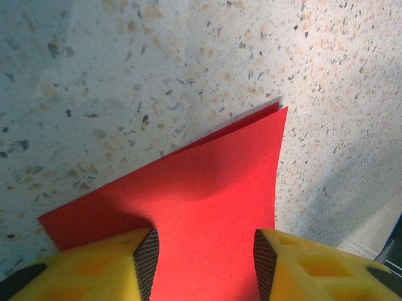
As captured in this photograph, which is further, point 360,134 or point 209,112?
point 360,134

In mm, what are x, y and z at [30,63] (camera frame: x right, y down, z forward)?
(-36, -18, 52)

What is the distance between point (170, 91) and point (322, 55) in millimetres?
83

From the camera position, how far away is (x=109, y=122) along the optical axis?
0.218 feet

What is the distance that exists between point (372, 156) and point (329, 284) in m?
0.212

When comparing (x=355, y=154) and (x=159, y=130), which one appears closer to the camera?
(x=159, y=130)

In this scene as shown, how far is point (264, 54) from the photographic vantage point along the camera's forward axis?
0.300 ft

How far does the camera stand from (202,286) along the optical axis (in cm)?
12.7

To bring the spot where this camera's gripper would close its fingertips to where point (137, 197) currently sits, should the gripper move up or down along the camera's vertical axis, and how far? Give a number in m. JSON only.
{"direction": "up", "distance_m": 0.019}

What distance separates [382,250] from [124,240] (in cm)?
63.8

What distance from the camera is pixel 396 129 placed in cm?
23.6

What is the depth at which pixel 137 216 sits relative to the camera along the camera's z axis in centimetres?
8.4

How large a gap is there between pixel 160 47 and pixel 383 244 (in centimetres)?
61.8

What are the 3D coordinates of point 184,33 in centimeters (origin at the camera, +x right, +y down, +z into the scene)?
(-0.5, -3.3, 7.0)

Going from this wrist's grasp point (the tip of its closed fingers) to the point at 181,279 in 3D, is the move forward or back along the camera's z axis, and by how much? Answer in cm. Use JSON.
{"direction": "forward", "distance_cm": 2.0}

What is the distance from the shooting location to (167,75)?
0.234 ft

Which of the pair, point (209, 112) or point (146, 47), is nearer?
point (146, 47)

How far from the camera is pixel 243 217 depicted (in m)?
0.125

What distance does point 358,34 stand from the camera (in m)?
0.127

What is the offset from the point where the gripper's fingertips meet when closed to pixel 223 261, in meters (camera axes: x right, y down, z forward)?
(0.011, 0.026, 0.037)

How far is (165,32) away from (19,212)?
0.060m

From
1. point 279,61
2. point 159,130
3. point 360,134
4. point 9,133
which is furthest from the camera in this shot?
point 360,134

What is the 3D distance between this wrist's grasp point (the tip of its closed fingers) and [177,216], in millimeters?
14

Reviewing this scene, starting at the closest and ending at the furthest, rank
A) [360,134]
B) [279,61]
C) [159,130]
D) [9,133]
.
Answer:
[9,133]
[159,130]
[279,61]
[360,134]

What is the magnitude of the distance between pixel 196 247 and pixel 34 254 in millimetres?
64

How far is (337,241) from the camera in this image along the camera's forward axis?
10.39 inches

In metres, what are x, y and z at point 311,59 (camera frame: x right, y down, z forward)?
(0.051, -0.042, 0.111)
